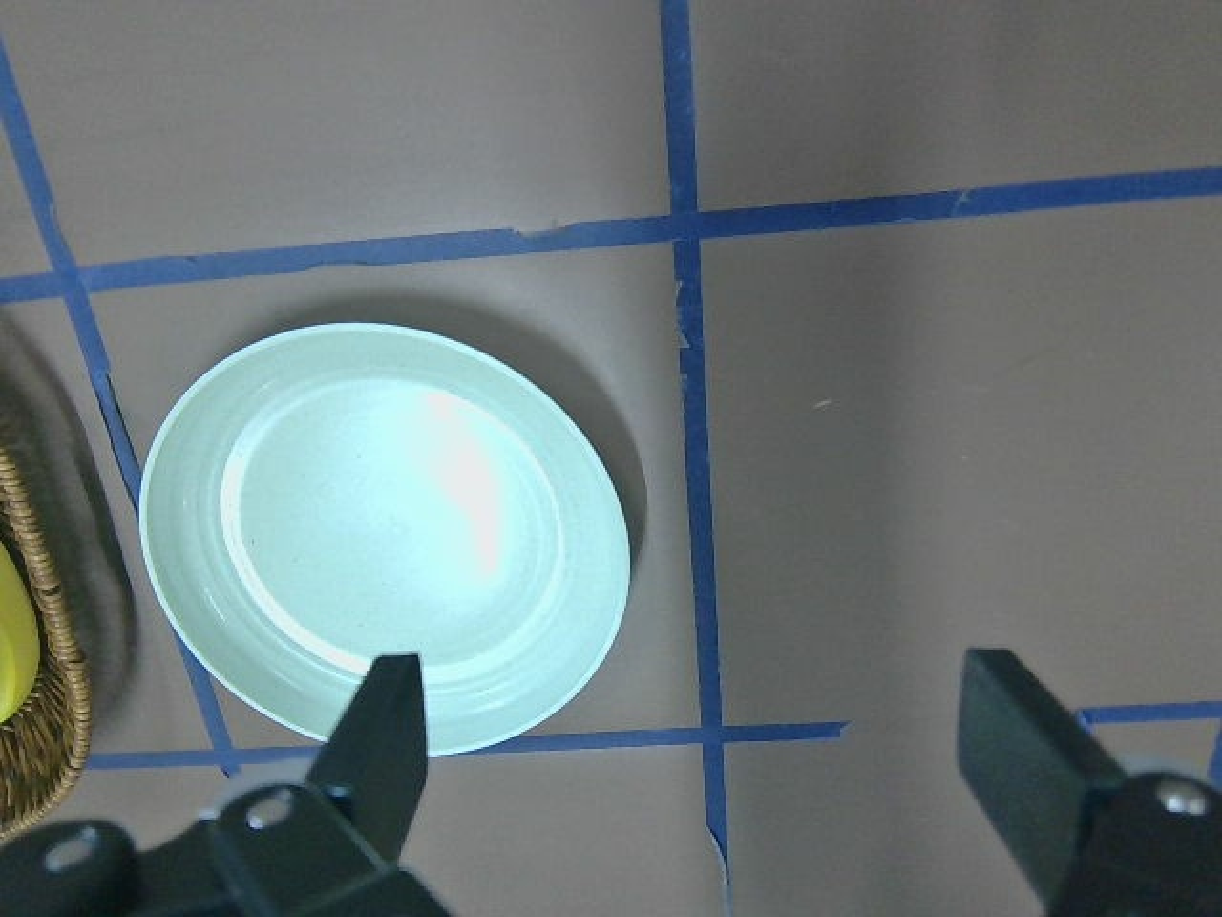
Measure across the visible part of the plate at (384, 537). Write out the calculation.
Real size ≈ 19.6 cm
Edge pixels: (141, 501), (629, 571)
Size in the image = √((629 − 141)² + (571 − 501)²) = 493 px
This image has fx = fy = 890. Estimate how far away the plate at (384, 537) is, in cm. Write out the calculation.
Distance from the camera = focal length × real size ÷ size in the image = 890 × 19.6 ÷ 493 = 35.4 cm
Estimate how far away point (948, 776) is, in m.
0.424
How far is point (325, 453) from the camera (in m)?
0.361
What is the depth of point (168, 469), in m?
0.351
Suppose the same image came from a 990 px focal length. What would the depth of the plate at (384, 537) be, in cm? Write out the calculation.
Distance from the camera = focal length × real size ÷ size in the image = 990 × 19.6 ÷ 493 = 39.4 cm
